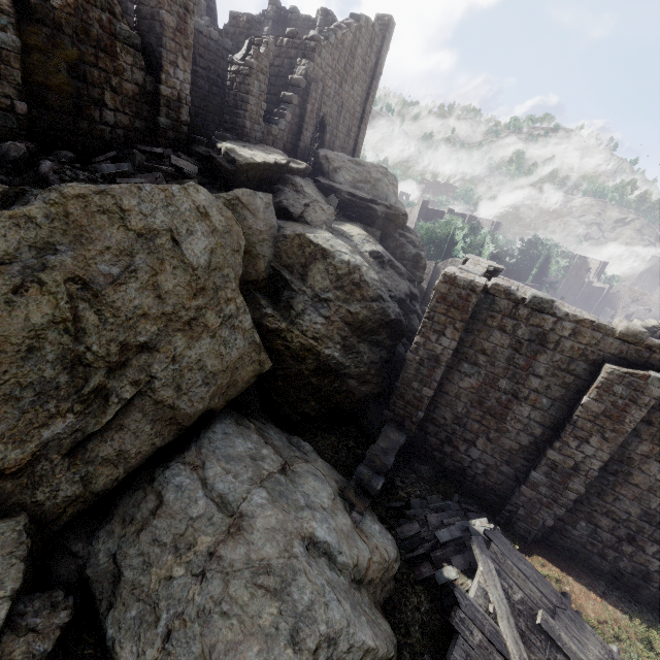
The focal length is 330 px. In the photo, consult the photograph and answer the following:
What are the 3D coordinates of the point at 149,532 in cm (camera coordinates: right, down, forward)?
(-378, 424, 690)

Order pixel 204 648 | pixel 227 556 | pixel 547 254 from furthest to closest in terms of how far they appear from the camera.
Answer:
1. pixel 547 254
2. pixel 227 556
3. pixel 204 648

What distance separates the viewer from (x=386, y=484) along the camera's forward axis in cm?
1152

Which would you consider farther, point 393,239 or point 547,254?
point 547,254

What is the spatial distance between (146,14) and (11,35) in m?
4.72

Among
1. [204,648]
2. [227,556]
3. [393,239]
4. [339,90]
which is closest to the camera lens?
[204,648]

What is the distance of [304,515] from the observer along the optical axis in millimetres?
7613

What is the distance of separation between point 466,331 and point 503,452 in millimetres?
4382

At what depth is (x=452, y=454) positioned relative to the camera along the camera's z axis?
12227 millimetres

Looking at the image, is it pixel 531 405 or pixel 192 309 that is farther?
pixel 531 405

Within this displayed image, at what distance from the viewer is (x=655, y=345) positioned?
28.3 ft

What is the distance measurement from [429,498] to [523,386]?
4.90m

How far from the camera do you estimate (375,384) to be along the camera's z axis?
13.1m

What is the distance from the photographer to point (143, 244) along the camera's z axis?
25.7 feet

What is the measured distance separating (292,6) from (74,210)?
102ft

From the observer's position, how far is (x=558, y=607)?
8.27m

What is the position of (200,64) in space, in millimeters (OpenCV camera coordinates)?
(-7059, -14484, 18000)

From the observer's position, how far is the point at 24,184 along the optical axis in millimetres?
7773

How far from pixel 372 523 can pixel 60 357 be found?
8217mm

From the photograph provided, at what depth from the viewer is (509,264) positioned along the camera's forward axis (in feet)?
171

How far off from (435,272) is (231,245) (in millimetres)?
31469

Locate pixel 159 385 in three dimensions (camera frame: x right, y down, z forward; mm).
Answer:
(-4109, 1328, 7945)

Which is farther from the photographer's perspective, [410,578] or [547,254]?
[547,254]
